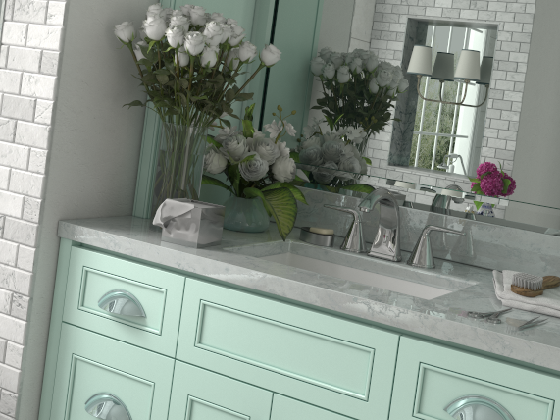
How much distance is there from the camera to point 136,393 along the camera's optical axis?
234cm

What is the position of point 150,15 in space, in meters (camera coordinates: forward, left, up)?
(2.34, 0.35, 0.53)

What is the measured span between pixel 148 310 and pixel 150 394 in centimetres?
21

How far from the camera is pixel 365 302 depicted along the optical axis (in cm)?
195

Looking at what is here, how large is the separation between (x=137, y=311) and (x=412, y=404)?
2.58 ft

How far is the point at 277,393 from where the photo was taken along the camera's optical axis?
210cm

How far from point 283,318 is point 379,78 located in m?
0.97

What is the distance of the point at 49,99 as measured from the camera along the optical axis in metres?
2.37

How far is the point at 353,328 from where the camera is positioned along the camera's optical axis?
1.98 m

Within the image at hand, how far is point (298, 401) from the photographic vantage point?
206 centimetres

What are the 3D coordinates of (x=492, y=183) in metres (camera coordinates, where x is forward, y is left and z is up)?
(2.52, -0.62, 0.08)

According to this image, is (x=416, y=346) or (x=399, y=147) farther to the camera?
(x=399, y=147)

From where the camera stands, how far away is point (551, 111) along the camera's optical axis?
242cm

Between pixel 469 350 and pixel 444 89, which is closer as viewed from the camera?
pixel 469 350

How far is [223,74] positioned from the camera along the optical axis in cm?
247

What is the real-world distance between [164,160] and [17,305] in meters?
0.56

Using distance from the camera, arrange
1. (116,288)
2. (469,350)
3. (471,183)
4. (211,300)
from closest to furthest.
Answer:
(469,350), (211,300), (116,288), (471,183)

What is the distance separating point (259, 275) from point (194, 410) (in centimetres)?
40

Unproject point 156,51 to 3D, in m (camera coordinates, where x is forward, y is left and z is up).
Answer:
(2.43, 0.35, 0.44)

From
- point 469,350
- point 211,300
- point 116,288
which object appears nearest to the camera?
point 469,350

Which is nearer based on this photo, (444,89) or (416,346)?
(416,346)

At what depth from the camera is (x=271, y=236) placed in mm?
2645

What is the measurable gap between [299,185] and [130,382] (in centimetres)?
87
